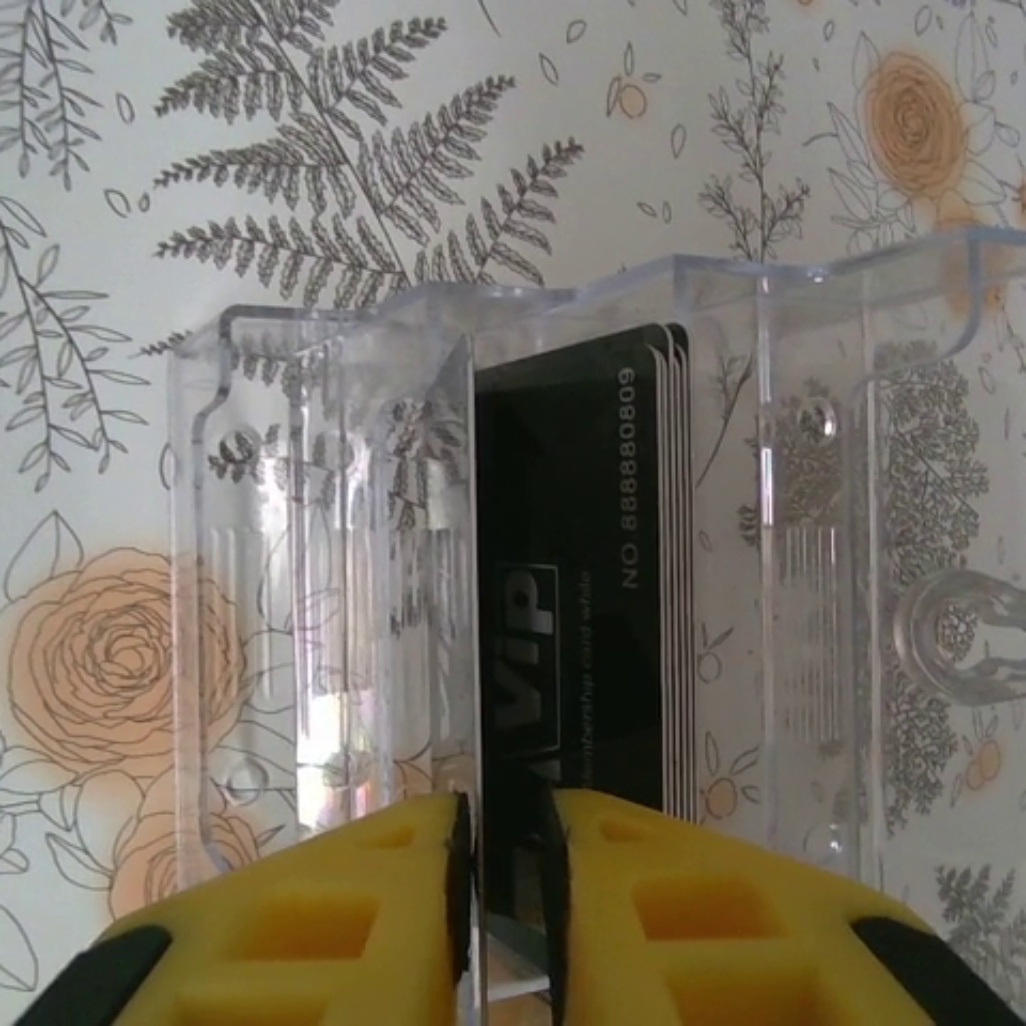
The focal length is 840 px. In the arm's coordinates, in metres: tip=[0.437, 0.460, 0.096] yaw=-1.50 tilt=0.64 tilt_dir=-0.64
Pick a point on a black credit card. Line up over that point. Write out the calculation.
Black credit card: at (588, 556)
Going straight down, the gripper lands at: (334, 714)
Gap right in the image ≈ 0.015 m
Gap up in the image ≈ 0.030 m
Image right, in the arm's axes = (cos(yaw), sin(yaw)) = (cos(-1.50), sin(-1.50)) = (0.071, -0.997)
Image up, in the arm's axes = (-sin(yaw), cos(yaw)) = (0.997, 0.071)
Move = gap right × image right + gap up × image up = 0.015 × (0.071, -0.997) + 0.030 × (0.997, 0.071) = (0.031, -0.013) m
New position = tip + move = (0.437, 0.460) + (0.031, -0.013) = (0.468, 0.447) m
Length of the move = √(0.031² + (-0.013)²) = 0.034 m
Lined up before the move (within 0.02 m)? 0.034 ≥ 0.02, so no
